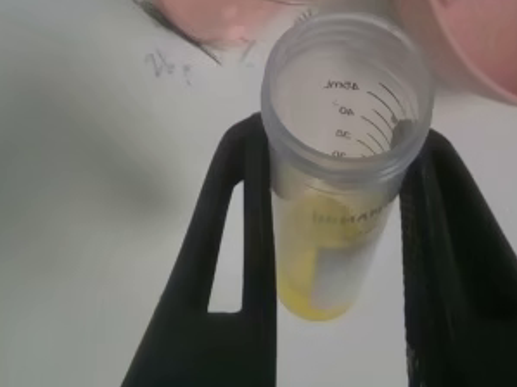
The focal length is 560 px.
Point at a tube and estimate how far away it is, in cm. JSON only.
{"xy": [334, 253], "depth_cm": 12.9}
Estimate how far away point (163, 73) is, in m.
0.271
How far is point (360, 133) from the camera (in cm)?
12.6
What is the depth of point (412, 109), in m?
0.108
